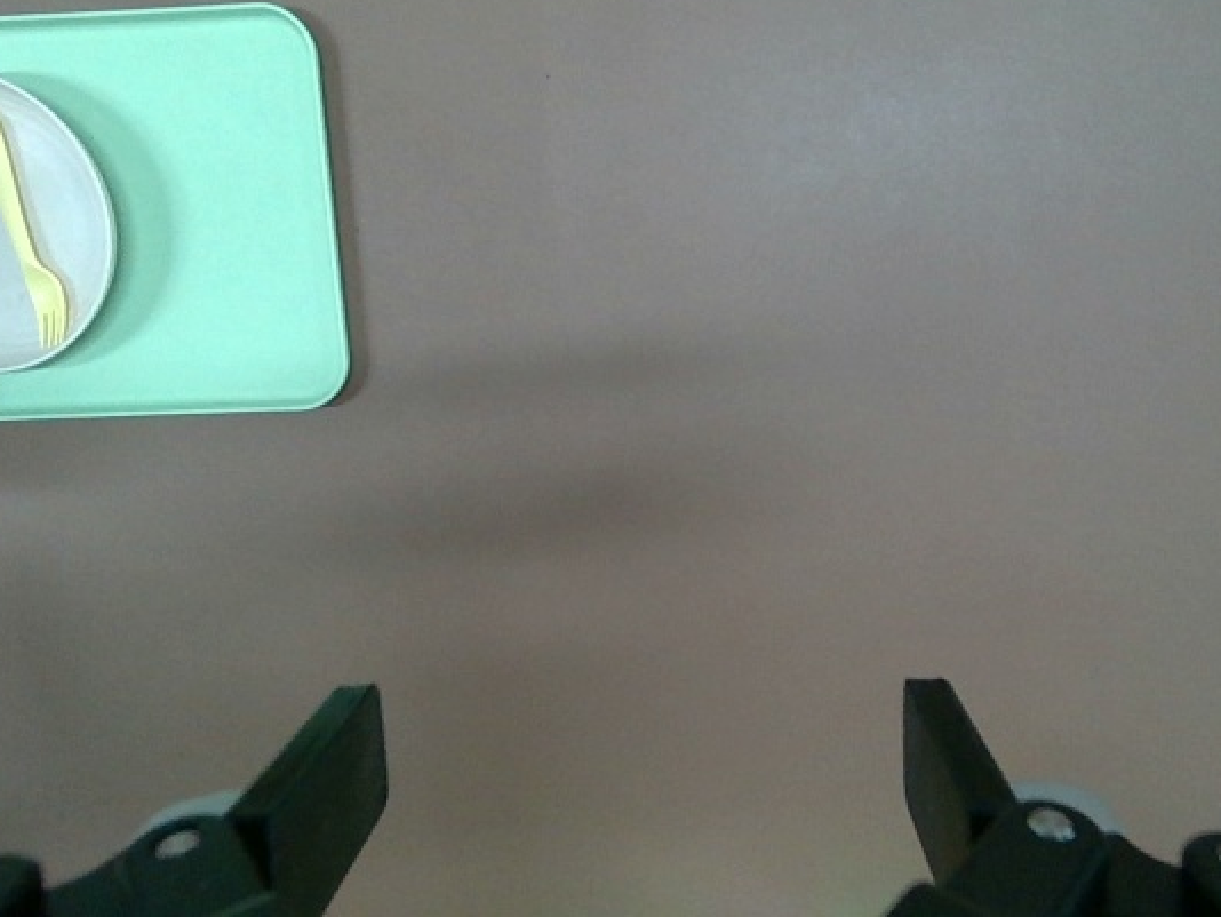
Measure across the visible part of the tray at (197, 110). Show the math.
Real size ≈ 26.8 cm
Opposite edges: (144, 9), (158, 411)
Apparent size = √((158 − 144)² + (411 − 9)²) = 402 px
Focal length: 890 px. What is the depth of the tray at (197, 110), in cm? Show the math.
Distance from the camera = focal length × real size / apparent size = 890 × 26.8 / 402 = 59.3 cm
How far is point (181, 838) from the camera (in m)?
0.10
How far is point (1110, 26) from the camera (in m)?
0.55
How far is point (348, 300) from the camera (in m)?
0.60
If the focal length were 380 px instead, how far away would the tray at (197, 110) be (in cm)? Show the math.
Distance from the camera = focal length × real size / apparent size = 380 × 26.8 / 402 = 25.3 cm
